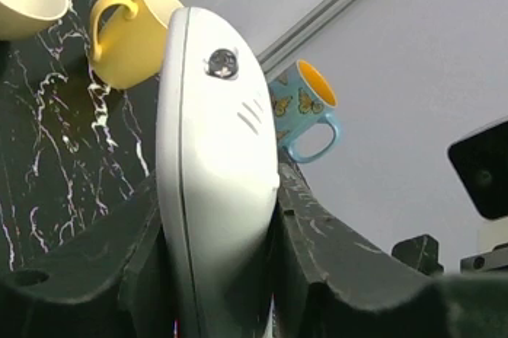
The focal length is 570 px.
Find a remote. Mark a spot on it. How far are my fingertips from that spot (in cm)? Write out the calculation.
Where the fingertips would meet: at (224, 178), depth: about 14.9 cm
Remote: at (216, 172), depth: about 8.5 cm
Ahead = object depth - fingertip depth = 8.5 - 14.9 = -6.4 cm
Right of the fingertips: about 0.0 cm
Down from the fingertips: about -0.9 cm
Total distance = sqrt(ahead^2 + right^2 + down^2) = sqrt((-6.4)^2 + 0.0^2 + (-0.9)^2) = 6.5 cm
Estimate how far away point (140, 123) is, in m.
0.620
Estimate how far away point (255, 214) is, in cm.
9.4
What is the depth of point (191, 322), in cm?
9.7
